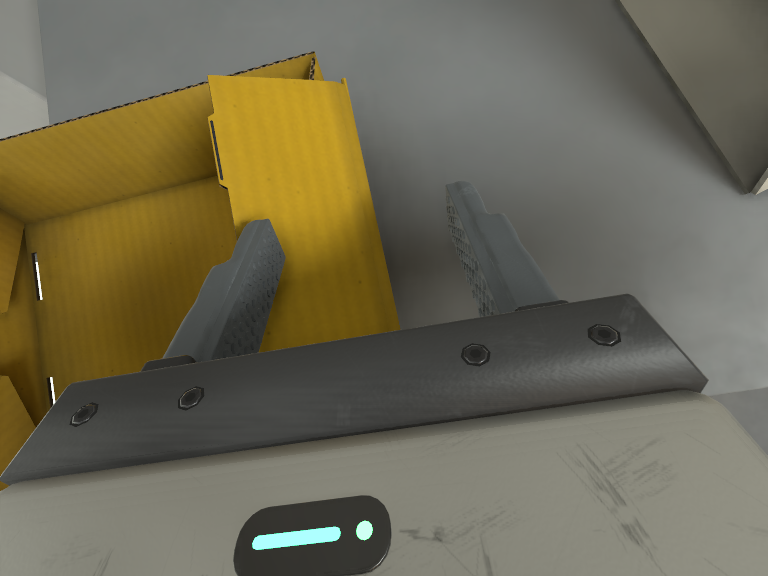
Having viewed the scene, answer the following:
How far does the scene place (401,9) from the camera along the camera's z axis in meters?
0.263

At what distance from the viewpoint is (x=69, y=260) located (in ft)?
0.885

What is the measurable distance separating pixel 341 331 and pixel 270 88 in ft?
0.397

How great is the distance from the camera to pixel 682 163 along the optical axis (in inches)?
9.29

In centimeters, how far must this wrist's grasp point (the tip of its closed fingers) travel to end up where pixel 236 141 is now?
7.0

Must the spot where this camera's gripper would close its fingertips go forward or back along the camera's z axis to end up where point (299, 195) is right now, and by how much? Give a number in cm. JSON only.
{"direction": "forward", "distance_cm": 2.0}

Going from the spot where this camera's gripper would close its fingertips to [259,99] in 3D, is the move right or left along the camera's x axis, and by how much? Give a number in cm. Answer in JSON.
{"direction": "left", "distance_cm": 4.9}

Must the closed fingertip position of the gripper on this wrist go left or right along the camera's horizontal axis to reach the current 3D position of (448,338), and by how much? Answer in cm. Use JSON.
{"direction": "right", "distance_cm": 2.1}

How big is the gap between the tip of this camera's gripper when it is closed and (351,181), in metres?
0.043

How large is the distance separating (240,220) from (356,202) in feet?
0.184

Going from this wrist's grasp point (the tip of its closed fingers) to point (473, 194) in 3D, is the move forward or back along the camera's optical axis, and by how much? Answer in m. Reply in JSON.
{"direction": "back", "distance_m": 0.021}

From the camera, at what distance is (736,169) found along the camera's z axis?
0.230 meters

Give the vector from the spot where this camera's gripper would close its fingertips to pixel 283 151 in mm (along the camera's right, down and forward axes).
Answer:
(-38, -37, 21)

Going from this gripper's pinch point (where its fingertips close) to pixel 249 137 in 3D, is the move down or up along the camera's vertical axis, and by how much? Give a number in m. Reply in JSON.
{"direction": "up", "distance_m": 0.042}

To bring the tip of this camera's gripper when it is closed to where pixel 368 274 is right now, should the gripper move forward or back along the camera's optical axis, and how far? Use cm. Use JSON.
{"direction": "forward", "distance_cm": 2.7}

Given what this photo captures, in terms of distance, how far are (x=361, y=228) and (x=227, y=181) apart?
0.064m

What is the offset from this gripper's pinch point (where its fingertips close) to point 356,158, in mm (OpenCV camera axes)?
(-5, -40, 37)

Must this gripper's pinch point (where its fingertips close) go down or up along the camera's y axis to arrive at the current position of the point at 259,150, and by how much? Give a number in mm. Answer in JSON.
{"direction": "up", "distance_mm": 36}

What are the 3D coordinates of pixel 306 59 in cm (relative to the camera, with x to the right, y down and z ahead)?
(-4.4, -12.9, 20.4)

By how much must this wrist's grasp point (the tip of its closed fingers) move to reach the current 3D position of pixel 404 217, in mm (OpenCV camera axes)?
(24, -22, 101)
